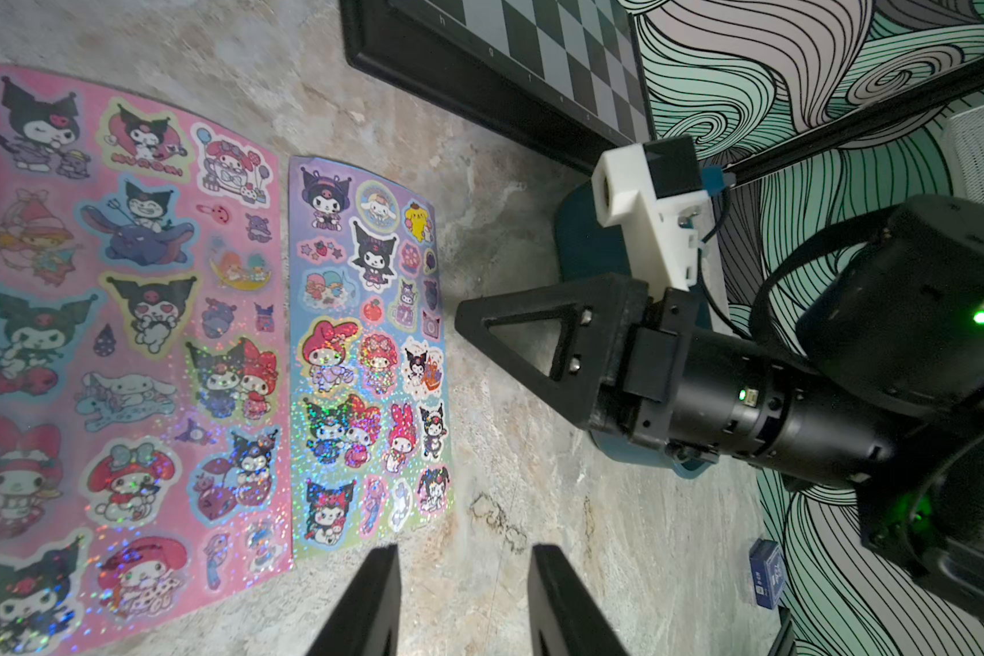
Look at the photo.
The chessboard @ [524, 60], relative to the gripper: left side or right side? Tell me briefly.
Right, that's it.
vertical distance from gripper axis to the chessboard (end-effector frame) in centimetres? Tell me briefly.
Go 13.0 centimetres up.
